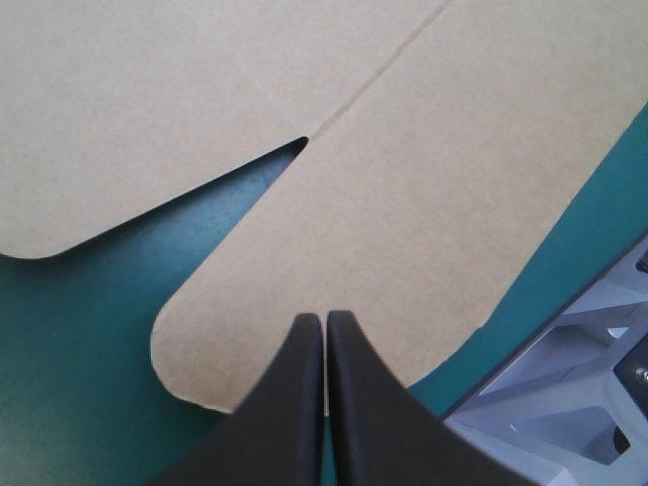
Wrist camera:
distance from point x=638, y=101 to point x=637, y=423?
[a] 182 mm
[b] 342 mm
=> [a] 182 mm
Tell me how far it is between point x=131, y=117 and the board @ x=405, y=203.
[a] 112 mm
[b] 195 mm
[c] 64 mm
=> [a] 112 mm
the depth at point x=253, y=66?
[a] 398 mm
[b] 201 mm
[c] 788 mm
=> [b] 201 mm
